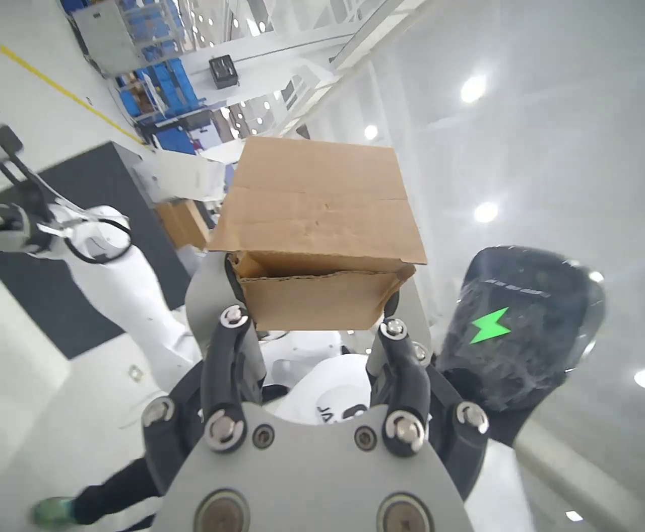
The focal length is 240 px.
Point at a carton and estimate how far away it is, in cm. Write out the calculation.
Location: (318, 221)
Edges: (211, 234), (419, 234)
Span in the image = 419 - 211 = 208 px
True span: about 8.4 cm
Depth = focal length * true span / span in the image = 240 * 8.4 / 208 = 9.7 cm
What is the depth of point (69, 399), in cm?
117.3
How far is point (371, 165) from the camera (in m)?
0.122
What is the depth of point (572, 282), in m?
0.253
